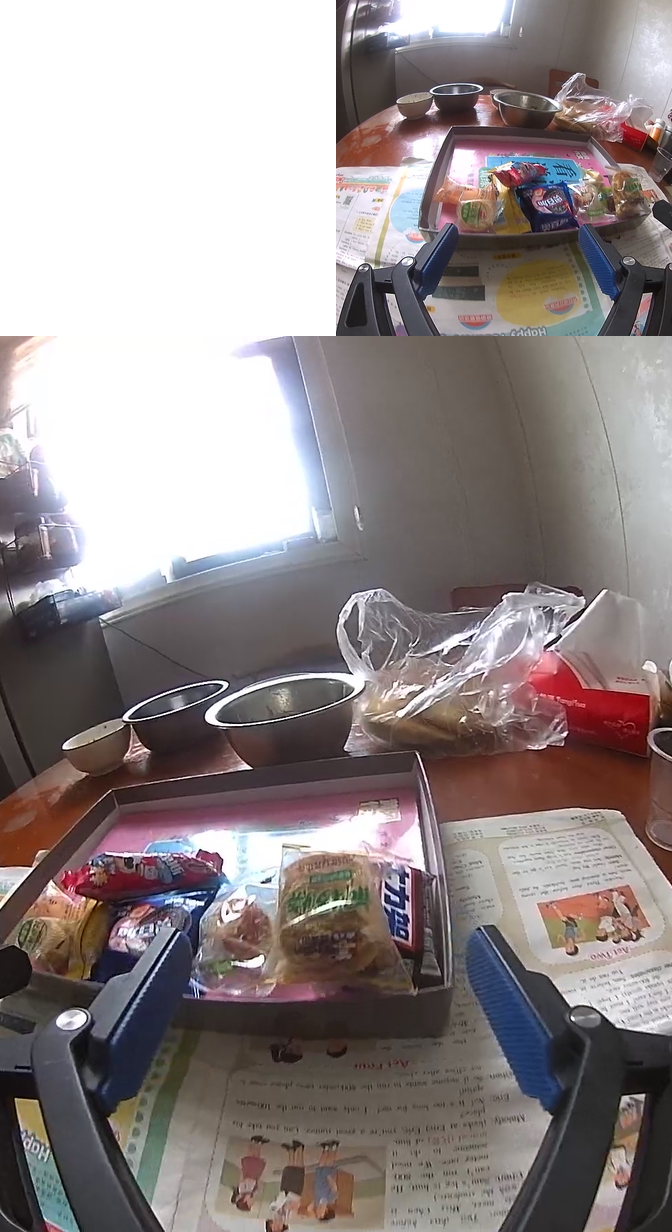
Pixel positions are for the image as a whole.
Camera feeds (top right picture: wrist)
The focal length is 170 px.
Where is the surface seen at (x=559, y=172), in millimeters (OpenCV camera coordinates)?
(93, 8, 281)

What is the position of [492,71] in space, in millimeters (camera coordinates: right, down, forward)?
(-99, -722, 1165)

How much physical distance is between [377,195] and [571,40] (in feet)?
5.09

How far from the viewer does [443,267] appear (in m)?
0.08

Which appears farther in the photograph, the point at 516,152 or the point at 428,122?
the point at 428,122

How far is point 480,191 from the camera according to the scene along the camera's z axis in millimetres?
194

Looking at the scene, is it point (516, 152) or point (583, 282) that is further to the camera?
point (516, 152)

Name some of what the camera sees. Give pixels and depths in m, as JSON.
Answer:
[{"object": "tray", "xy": [518, 240], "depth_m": 0.156}]

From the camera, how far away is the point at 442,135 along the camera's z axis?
0.37m

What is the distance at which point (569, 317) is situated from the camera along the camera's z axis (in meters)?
0.11

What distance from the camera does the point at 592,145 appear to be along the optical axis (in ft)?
1.14

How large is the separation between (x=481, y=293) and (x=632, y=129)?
564mm

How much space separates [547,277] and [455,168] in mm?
197

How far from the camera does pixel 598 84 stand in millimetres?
1088

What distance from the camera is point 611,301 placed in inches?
4.72

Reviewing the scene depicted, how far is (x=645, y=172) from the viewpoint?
12.88 inches

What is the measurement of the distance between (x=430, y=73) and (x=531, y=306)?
1.39 m

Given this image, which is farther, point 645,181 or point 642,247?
point 645,181
